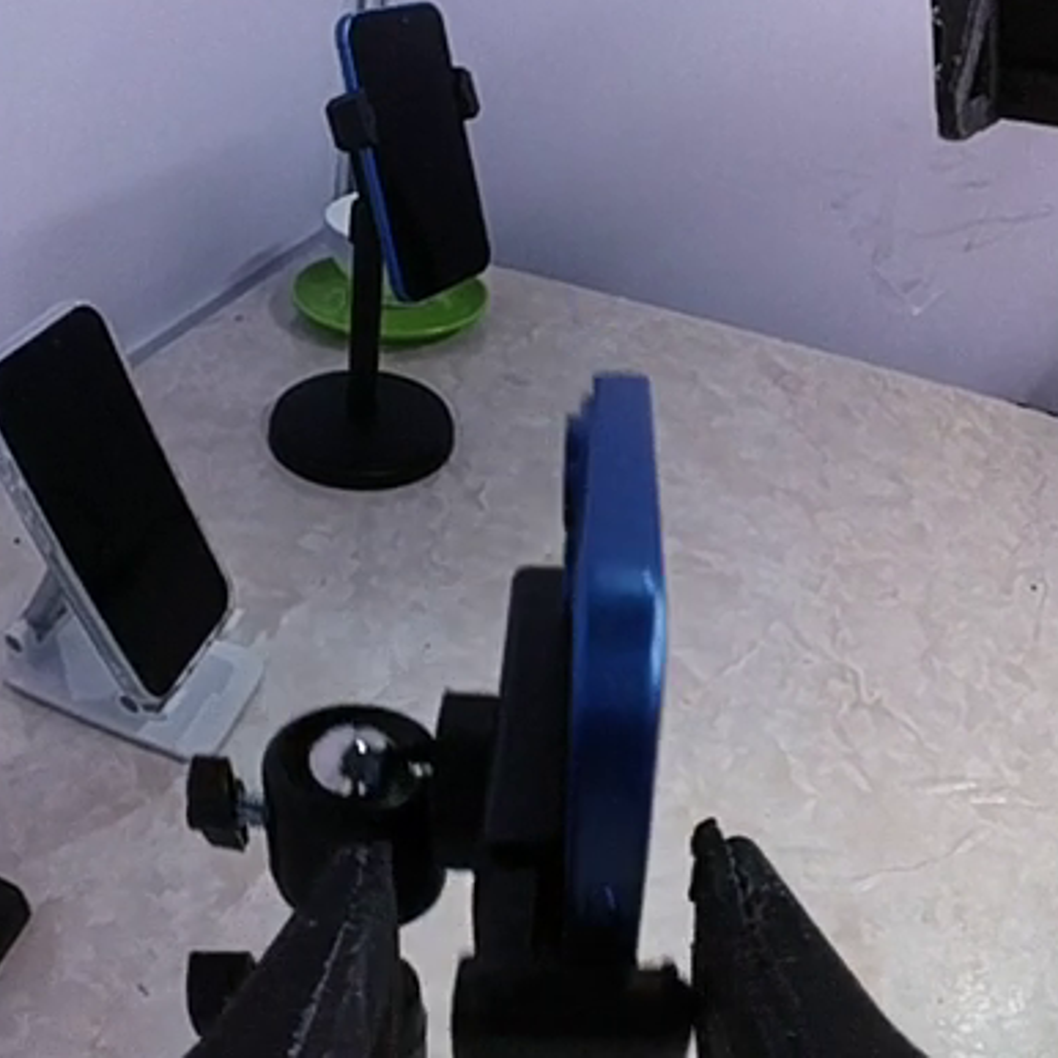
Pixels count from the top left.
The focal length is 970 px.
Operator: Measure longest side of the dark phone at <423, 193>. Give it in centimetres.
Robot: I'd guess 14.5 centimetres.
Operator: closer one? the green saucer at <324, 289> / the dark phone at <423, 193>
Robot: The dark phone is closest.
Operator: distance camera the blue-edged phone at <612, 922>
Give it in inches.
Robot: Roughly 3.3 inches from the viewpoint.
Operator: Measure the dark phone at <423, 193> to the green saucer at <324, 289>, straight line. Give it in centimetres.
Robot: Straight line: 27.3 centimetres.
